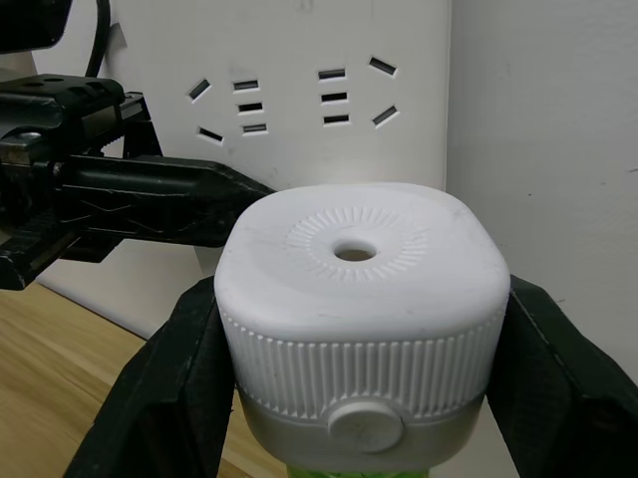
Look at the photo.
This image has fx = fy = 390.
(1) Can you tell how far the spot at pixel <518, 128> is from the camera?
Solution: 14.9 cm
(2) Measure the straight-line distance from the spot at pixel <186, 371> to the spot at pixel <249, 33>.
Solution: 8.4 cm
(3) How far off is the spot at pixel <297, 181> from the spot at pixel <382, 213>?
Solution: 3.6 cm
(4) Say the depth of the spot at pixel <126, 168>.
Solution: 11.0 cm
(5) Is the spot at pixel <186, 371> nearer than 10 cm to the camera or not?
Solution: yes
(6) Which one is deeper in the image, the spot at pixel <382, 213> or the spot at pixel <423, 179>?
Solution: the spot at pixel <423, 179>
